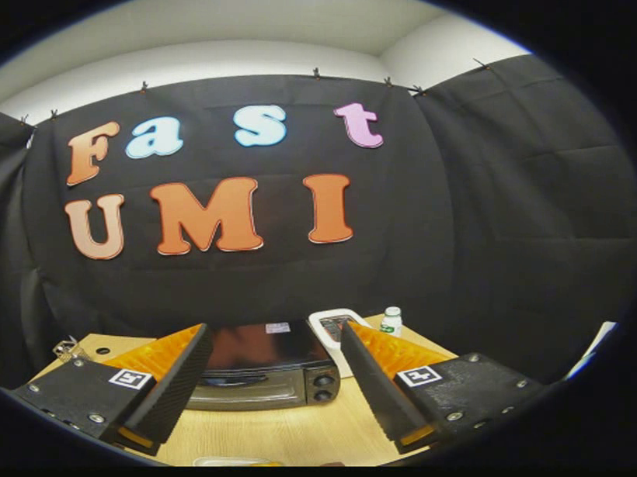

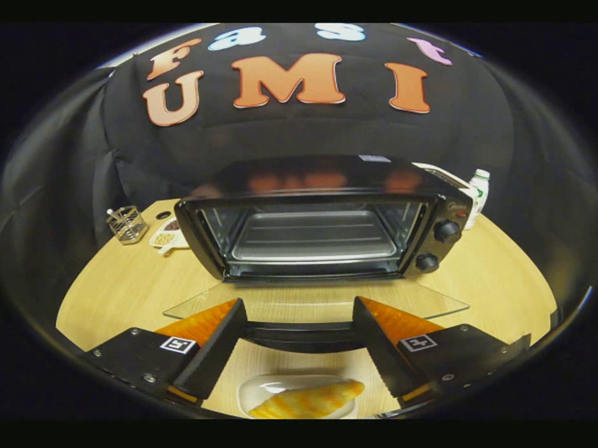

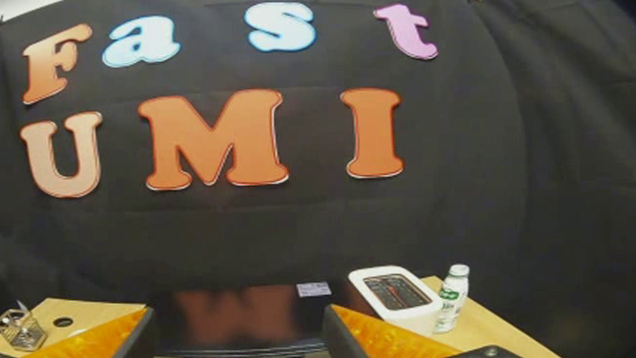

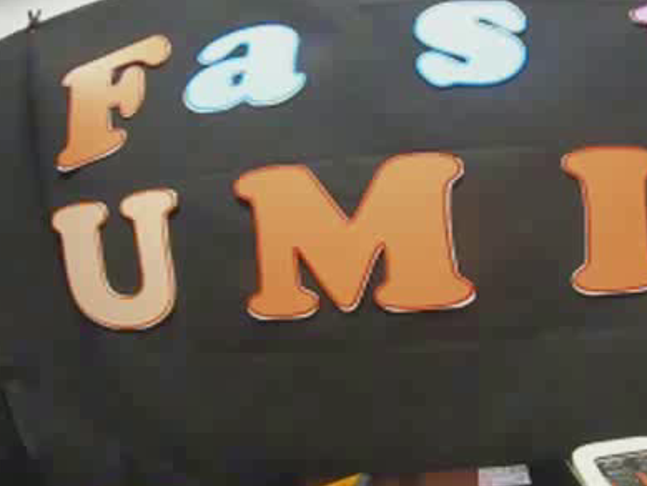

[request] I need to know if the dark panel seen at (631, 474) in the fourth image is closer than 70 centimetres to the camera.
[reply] yes
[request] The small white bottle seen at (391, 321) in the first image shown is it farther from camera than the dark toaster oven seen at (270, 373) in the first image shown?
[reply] yes
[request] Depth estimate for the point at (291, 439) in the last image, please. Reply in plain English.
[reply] About 91.2 centimetres from the camera.
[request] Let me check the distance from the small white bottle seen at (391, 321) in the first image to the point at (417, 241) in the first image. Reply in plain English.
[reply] I get 49.3 centimetres.
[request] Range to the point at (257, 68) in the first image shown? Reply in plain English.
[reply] I'd say 89.6 centimetres.
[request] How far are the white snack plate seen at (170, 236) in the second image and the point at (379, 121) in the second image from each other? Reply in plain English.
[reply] About 80.2 centimetres.
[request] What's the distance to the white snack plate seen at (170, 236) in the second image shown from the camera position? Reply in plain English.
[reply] Roughly 48.1 centimetres from the viewpoint.
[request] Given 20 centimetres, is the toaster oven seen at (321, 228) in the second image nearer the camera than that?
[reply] no
